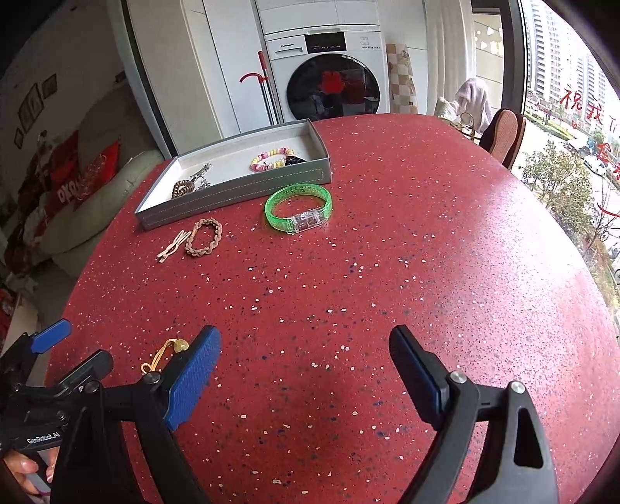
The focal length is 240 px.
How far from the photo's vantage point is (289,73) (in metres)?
0.909

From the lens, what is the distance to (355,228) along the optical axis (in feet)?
0.752

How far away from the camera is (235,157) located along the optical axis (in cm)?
40.4

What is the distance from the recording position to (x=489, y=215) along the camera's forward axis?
0.688 ft

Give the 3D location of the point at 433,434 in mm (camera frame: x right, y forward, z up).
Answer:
(81, 104, -106)

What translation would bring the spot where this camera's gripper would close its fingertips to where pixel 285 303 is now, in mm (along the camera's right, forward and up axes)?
(-15, 59, 6)

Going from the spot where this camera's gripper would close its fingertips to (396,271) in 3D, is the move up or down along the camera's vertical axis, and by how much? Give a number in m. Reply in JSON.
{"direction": "up", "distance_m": 0.031}

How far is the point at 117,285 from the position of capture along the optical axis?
243 millimetres

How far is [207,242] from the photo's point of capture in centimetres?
25.6

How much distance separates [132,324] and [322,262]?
8.19 inches

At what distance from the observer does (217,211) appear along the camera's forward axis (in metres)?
0.294

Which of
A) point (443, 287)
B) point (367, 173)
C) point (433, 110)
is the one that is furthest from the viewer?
point (433, 110)

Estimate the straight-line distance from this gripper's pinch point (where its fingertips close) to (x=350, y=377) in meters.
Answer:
0.049

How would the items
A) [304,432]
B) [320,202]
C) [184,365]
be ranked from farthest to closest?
[320,202] → [304,432] → [184,365]

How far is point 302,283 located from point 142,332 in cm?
16.7

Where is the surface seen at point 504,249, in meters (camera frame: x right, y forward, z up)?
(0.203, 0.177, 0.016)

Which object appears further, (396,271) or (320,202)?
(320,202)

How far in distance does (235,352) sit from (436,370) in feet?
0.462

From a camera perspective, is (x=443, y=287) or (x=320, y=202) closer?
(x=443, y=287)

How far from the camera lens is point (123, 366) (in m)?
0.167

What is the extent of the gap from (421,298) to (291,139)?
0.378m

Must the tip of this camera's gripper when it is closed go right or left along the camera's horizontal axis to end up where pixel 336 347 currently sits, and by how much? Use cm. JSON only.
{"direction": "right", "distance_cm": 2.2}

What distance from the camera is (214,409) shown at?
13.9cm

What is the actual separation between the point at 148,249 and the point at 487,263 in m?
0.396

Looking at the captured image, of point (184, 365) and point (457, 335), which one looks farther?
point (457, 335)

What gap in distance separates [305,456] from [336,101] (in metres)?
1.353

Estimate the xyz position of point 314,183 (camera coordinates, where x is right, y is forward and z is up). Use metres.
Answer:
(0.013, 0.268, 0.094)
